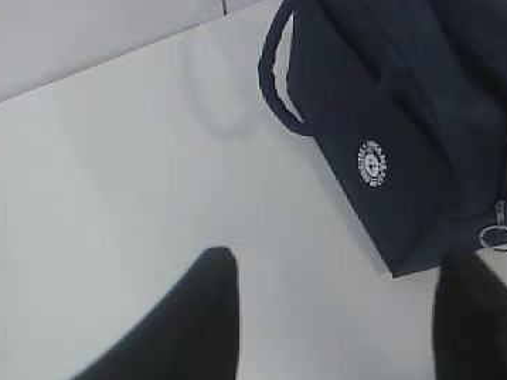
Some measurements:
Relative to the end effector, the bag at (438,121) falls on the right.
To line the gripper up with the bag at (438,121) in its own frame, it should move 6 cm to the right and 8 cm down.
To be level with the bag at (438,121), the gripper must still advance 28 cm.
